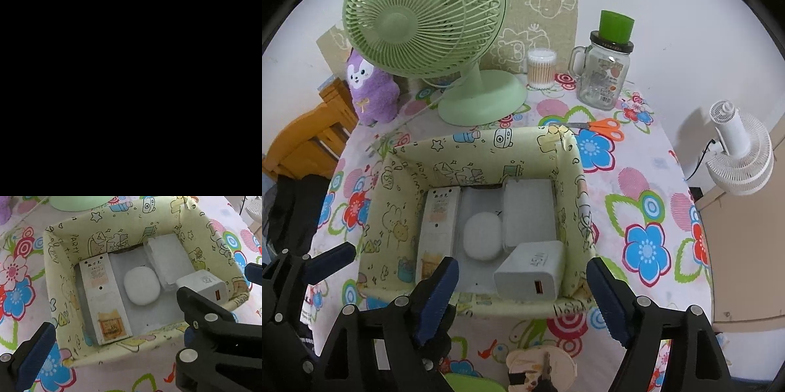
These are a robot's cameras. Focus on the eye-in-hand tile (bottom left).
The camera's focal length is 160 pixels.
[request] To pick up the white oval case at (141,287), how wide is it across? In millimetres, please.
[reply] ~48 millimetres.
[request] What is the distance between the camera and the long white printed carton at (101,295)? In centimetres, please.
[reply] ~21 centimetres.
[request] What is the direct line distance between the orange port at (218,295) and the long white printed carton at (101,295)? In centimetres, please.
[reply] ~14 centimetres.
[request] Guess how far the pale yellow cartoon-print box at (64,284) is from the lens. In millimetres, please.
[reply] ~169 millimetres.
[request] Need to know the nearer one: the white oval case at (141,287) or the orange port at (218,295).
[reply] The orange port.
